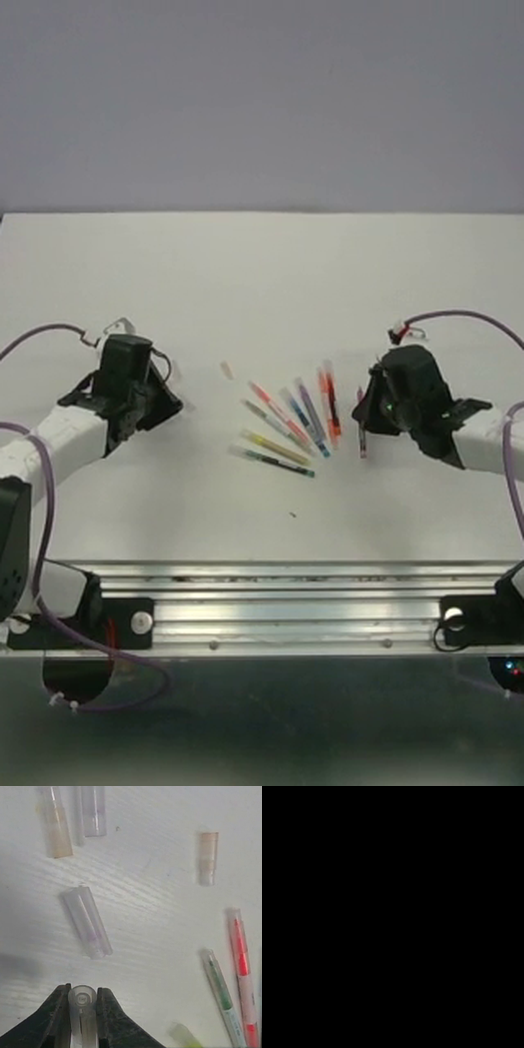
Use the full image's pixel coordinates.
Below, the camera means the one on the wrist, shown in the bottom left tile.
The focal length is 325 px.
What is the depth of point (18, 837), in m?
0.155
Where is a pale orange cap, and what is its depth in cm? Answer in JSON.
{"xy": [55, 822], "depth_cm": 16.1}
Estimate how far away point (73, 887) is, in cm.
17.4
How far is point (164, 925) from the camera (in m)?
0.207
